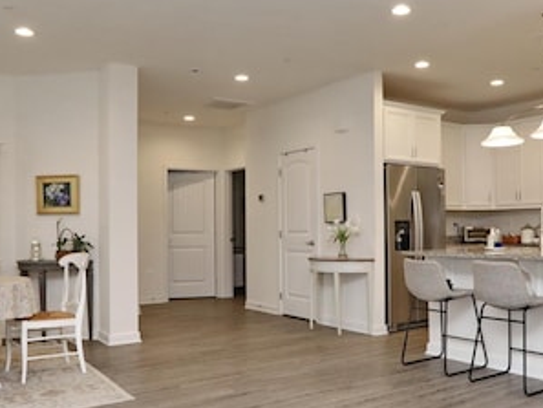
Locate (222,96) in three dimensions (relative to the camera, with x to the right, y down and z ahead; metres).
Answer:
(-0.59, -1.32, 7.40)

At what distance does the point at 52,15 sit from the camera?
4693 millimetres

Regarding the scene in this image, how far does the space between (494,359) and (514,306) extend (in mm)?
813

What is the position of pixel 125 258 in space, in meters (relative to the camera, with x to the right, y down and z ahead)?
(-1.43, 0.55, 5.95)

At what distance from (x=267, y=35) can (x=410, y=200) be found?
245 centimetres

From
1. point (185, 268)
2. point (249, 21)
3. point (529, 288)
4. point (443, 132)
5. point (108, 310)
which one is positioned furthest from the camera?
point (185, 268)

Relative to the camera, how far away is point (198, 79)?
6.64 meters

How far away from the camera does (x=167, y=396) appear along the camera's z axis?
4.02 m

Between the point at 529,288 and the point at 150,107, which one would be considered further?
the point at 150,107

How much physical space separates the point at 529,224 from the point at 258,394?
5.10 m

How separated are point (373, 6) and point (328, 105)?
2.49 meters

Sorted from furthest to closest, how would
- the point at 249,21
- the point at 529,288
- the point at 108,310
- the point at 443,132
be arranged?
1. the point at 443,132
2. the point at 108,310
3. the point at 249,21
4. the point at 529,288

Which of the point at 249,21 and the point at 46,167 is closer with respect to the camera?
the point at 249,21

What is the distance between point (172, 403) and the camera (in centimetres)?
384

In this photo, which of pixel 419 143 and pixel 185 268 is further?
pixel 185 268

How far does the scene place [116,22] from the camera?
15.8 ft

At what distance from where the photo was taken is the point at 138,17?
15.4 ft

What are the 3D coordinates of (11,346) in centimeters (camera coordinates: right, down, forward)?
(-228, 127, 538)

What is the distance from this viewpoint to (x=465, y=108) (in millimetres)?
8116

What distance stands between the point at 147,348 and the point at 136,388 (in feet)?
4.81

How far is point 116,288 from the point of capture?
5916 millimetres

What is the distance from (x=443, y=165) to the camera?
734 centimetres

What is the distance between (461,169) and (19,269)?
5461 millimetres
